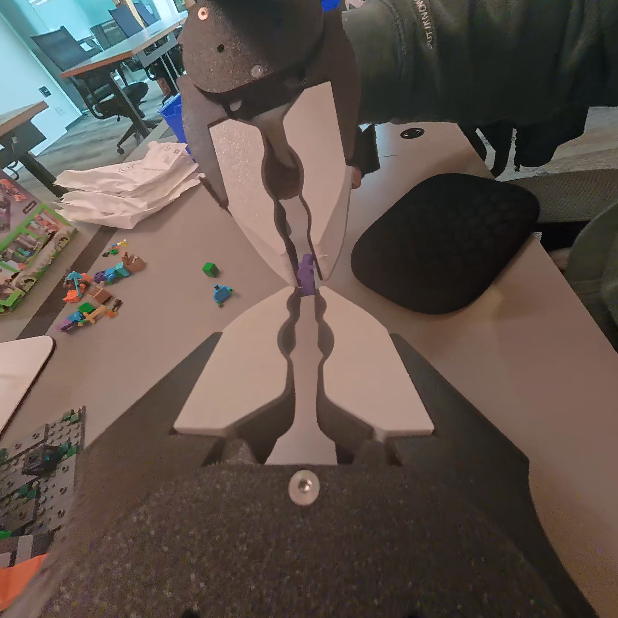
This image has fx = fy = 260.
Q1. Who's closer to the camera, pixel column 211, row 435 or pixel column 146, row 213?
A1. pixel column 211, row 435

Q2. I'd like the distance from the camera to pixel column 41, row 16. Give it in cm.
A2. 382.9

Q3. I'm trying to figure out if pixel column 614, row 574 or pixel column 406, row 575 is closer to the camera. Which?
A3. pixel column 406, row 575

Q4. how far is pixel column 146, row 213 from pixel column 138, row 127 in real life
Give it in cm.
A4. 312.9

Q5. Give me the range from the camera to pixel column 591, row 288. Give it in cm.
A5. 22.3

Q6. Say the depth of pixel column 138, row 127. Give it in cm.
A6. 262.3

